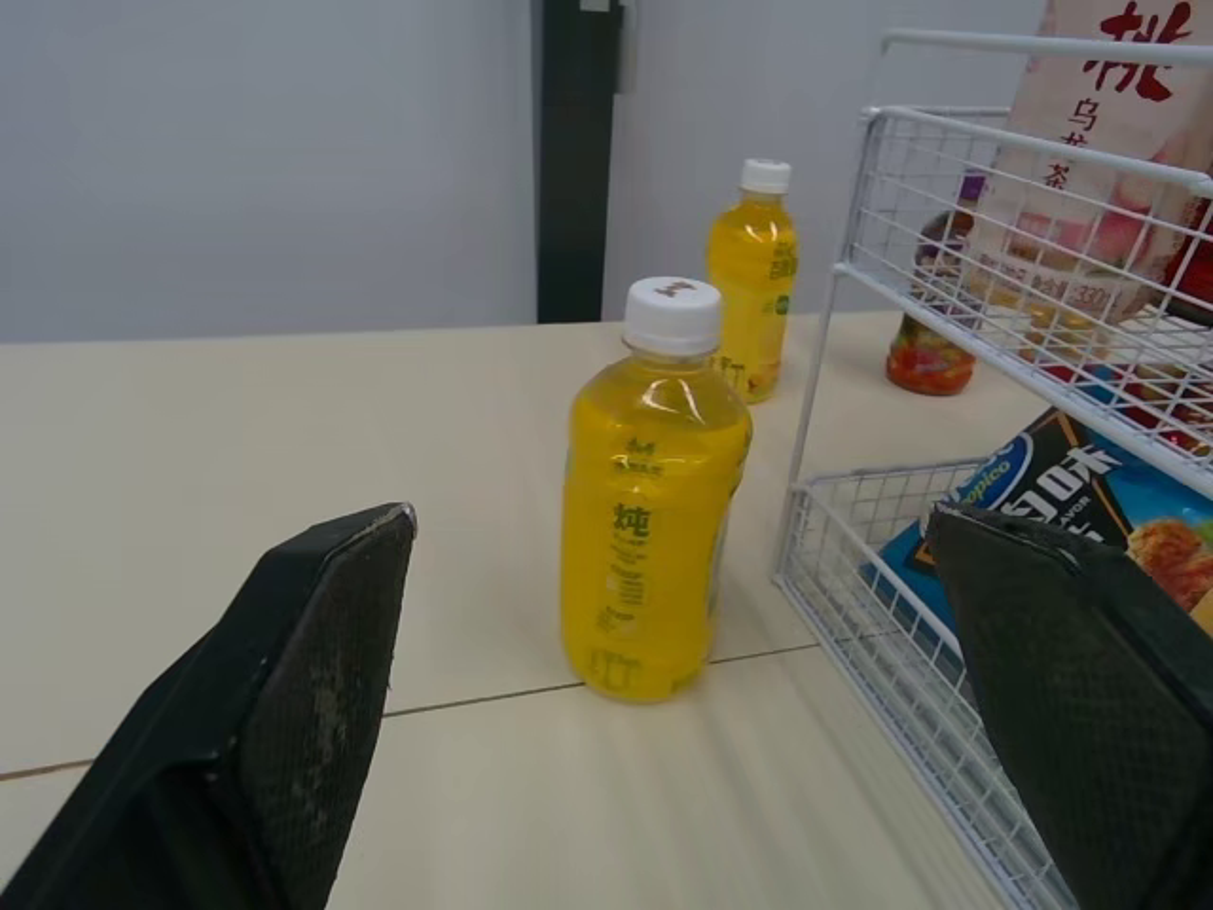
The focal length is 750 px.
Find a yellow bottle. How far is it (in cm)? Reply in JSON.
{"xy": [649, 514], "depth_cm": 24.6}
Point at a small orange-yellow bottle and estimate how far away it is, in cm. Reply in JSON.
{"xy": [753, 279], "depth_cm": 47.8}
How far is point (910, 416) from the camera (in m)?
0.53
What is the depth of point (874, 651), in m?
0.33
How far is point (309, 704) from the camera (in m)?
0.07
